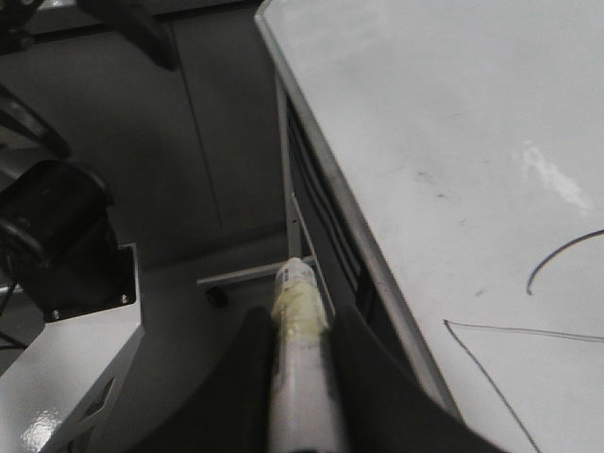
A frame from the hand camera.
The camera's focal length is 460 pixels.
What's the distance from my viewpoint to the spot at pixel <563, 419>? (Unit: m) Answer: 0.282m
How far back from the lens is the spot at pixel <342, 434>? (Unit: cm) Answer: 7.5cm
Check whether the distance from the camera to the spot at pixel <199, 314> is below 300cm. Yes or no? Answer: Yes
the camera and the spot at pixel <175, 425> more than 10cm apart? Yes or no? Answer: No
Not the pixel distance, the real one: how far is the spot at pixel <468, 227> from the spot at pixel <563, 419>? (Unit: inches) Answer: 5.7in
